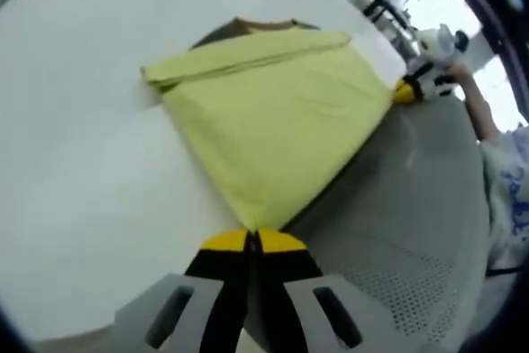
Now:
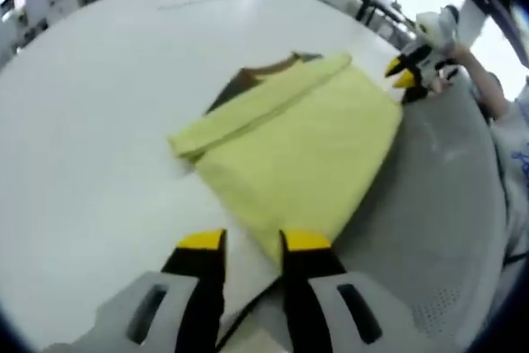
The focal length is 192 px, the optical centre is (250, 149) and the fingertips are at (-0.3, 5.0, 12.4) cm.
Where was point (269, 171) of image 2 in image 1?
[245, 118]
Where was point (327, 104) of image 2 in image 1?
[317, 72]
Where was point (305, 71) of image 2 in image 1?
[299, 35]
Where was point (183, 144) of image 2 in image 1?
[155, 72]
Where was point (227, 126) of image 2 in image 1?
[206, 64]
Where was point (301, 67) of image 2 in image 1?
[297, 31]
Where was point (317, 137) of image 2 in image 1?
[302, 99]
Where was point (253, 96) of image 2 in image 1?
[241, 43]
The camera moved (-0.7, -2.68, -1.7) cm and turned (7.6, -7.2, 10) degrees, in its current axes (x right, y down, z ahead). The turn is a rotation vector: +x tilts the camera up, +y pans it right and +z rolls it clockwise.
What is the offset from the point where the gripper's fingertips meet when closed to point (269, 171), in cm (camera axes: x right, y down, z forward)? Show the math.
Match in image 1: (245, 118)
Lens distortion: small
Corrected for the turn = (245, 118) rotated by (-7.6, 7.2, -10) degrees = (266, 143)
Disparity in y = 143 - 171 = -28 px
Pixels from centre = 143 - 149 = -6 px
Depth = (focal length * move down - pixels from centre * move ahead) / disparity = (192 * (-2.68) - (-6) * (-1.7)) / (-28) = (-514.56 - 10.2) / (-28) = -524.76 / (-28) = 18.7 cm
Right of the camera = (x - centre x) * depth / focal length = (269 - 250) * 18.7 / 192 = 1.9 cm
Down from the camera = (y - centre y) * depth / focal length = (171 - 149) * 18.7 / 192 = 2.1 cm
From the fingertips = (right, down, depth) - fingertips = (1.9, 2.1, 18.7) - (-0.3, 5.0, 12.4) = (2.2, -2.9, 6.3) cm
Between the fingers? no
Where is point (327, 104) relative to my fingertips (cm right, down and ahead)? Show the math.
Match in image 1: (317, 72)
Lens distortion: too large to triangulate
Depth: about 24.3 cm
Right of the camera: about 10.5 cm
Down from the camera: about -6.2 cm
From the fingertips = (right, down, depth) - fingertips = (10.5, -6.2, 24.3) - (-0.3, 5.0, 12.4) = (10.8, -11.2, 11.9) cm
Between the fingers? no
